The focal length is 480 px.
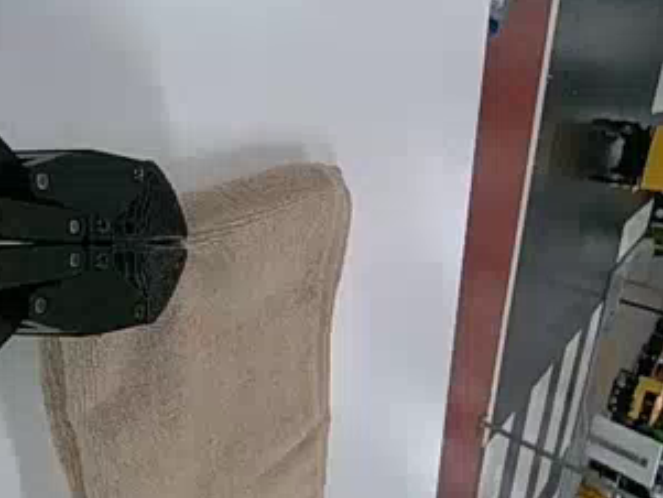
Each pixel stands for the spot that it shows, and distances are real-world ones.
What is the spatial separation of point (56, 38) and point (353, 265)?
9.50 inches

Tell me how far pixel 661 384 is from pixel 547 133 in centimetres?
657.9

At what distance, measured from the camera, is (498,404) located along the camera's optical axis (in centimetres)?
353.6

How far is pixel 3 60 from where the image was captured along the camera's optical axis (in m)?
0.18

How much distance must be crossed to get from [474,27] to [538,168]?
2.89 metres

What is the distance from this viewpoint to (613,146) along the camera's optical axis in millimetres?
4213

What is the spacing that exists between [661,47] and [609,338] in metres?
3.69

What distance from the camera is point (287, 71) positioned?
0.928 ft

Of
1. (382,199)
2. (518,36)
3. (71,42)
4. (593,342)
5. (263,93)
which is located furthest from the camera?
(593,342)

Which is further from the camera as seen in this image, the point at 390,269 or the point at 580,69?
the point at 580,69

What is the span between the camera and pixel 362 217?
1.202ft

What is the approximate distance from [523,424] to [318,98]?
4.52m

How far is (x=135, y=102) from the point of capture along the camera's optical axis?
0.745ft

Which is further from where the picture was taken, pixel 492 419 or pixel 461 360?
pixel 492 419

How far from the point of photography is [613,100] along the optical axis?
4.01 m

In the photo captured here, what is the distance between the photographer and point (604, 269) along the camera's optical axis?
5.35 metres

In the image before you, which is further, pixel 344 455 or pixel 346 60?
pixel 344 455

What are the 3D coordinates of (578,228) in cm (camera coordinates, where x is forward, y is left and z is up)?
(409.0, -215.9, 18.3)

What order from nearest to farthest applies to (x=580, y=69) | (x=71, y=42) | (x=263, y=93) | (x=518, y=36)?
(x=71, y=42)
(x=263, y=93)
(x=518, y=36)
(x=580, y=69)

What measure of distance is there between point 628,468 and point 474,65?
7.54m

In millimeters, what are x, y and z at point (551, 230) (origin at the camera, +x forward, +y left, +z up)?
(3528, -1658, 141)

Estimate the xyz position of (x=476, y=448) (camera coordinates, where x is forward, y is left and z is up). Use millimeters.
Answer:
(3418, -1051, -1441)

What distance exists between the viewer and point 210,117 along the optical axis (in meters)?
0.26
